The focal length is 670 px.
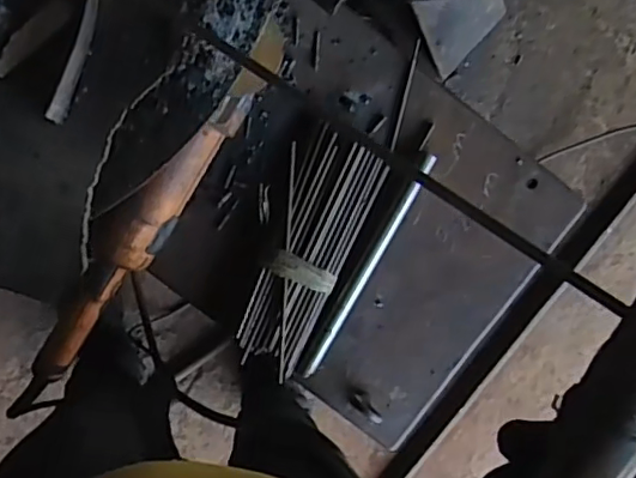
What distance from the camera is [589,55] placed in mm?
1192

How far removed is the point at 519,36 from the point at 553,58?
2.87 inches

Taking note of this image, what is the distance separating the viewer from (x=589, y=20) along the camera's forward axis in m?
1.180

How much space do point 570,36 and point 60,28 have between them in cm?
105.5

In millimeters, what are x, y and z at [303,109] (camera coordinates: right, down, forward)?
(-14, -124, 647)

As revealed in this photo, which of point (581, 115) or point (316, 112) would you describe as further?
point (581, 115)

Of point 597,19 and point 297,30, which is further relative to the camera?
point 597,19

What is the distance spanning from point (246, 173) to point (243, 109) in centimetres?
8.0

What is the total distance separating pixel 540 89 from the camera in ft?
3.918

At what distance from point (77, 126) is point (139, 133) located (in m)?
0.035

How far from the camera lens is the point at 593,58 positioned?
47.05 inches

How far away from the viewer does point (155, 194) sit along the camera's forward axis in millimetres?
585

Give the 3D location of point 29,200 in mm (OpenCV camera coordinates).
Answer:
(-142, -19, 329)

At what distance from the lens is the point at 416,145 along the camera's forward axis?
0.659 m

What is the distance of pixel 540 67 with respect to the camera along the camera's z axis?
46.77 inches

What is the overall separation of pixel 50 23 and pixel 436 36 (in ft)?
2.537

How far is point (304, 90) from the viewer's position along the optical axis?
25.50 inches

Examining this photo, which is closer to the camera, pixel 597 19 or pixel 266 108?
pixel 266 108

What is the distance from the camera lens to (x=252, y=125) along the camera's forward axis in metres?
0.655

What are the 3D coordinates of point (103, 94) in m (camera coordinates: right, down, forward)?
(-0.105, -0.071, 0.329)

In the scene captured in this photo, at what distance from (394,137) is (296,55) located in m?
0.123
